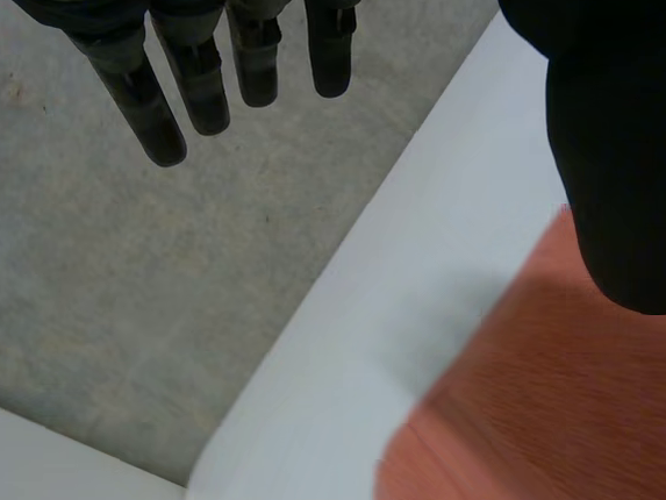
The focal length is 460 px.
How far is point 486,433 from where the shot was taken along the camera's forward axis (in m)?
0.21

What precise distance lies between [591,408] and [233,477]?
38.7 cm

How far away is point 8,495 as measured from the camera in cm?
42.7

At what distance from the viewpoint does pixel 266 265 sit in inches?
23.66

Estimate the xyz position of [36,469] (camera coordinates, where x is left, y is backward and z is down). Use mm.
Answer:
(311, -476, 230)

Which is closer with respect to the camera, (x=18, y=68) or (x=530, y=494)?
(x=530, y=494)

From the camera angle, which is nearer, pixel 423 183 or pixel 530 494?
pixel 530 494

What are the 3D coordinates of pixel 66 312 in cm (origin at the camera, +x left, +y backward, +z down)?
(31.9, -54.9, 7.5)

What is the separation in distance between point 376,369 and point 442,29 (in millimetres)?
492

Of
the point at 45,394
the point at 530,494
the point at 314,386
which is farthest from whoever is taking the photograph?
the point at 45,394

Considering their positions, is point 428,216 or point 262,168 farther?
point 262,168

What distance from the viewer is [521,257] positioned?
0.27 meters

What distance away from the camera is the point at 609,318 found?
195 mm

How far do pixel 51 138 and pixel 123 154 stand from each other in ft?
0.25

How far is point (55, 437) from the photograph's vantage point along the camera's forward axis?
21.04 inches

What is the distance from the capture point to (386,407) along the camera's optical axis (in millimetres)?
298

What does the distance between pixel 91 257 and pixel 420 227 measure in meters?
0.39

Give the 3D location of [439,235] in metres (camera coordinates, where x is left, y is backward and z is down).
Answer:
(-0.089, -0.378, -0.012)

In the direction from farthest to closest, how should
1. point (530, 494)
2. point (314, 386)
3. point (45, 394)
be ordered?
point (45, 394)
point (314, 386)
point (530, 494)

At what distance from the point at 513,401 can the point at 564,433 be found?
3.3 centimetres

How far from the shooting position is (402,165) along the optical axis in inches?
23.15

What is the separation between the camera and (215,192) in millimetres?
574

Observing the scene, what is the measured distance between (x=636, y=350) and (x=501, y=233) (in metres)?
0.14
